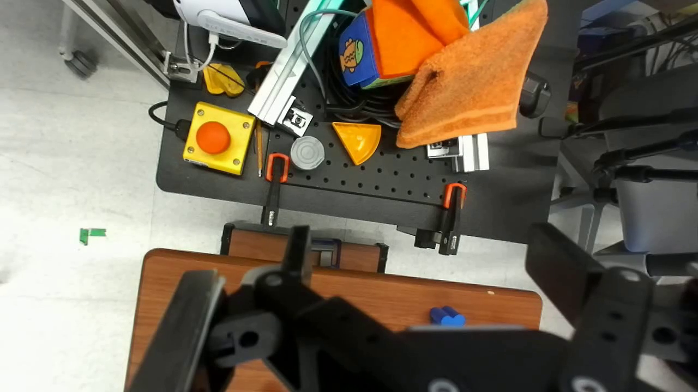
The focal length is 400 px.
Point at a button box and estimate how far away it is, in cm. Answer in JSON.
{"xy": [219, 141], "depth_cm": 54.8}
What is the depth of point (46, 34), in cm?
118.6
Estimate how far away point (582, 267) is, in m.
0.13
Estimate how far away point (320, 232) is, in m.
1.36
